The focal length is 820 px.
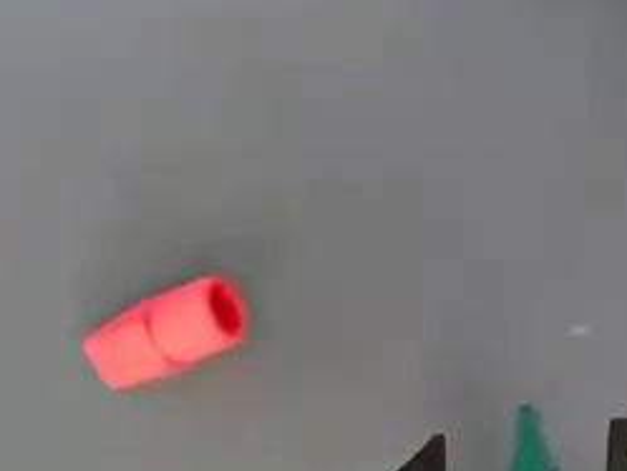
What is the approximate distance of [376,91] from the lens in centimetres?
11.9

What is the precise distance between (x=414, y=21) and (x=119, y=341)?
6.1 cm

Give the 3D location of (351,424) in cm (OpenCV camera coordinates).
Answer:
(0.6, 3.0, 12.7)

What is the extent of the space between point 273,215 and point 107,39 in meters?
0.033

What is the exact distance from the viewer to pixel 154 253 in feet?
0.410

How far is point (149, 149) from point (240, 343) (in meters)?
0.031

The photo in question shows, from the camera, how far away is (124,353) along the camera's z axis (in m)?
0.119

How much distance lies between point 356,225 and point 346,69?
0.022 meters

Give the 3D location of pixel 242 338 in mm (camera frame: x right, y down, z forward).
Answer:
(-10, 16, 126)

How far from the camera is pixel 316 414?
0.128m

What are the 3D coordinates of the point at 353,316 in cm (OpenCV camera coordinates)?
(0.6, 1.2, 12.5)

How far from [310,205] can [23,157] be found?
41mm

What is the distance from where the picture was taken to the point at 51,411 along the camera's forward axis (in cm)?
13.0

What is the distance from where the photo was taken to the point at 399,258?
0.402ft

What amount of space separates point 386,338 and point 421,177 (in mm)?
25

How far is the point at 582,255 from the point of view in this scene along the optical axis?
12.1cm

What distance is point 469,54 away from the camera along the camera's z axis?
0.385 ft

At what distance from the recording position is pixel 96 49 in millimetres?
121
